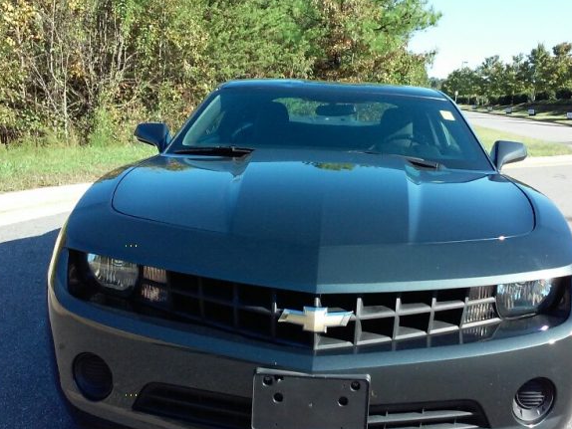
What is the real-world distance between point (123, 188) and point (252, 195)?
1.82 ft

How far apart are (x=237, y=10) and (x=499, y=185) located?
653 inches

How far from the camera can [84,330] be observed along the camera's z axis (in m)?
2.08

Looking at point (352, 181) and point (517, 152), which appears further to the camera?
point (517, 152)

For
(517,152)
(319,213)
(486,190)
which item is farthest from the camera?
(517,152)

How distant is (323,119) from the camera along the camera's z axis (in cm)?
366

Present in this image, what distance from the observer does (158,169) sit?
2885 mm

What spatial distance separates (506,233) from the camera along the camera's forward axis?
218 centimetres

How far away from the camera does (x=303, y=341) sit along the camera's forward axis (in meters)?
1.93

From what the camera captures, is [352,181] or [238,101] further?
[238,101]

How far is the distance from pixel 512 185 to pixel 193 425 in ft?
5.63

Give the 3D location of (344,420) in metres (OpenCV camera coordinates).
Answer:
(0.17, 0.59, 1.87)

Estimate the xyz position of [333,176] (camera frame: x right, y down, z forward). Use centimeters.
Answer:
(20, -16, 267)

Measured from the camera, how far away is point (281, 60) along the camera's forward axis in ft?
66.0

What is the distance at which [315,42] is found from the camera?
21133 mm

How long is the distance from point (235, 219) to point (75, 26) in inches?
531

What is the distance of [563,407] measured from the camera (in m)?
2.07

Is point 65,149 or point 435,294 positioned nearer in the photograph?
point 435,294

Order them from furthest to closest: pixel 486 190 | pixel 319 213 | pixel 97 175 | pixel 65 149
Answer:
1. pixel 65 149
2. pixel 97 175
3. pixel 486 190
4. pixel 319 213

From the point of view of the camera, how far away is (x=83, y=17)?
47.4ft

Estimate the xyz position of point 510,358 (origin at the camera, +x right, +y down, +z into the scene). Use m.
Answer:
(0.68, 0.44, 1.95)

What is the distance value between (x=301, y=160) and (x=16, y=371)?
165 cm

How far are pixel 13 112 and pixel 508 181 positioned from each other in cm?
1335
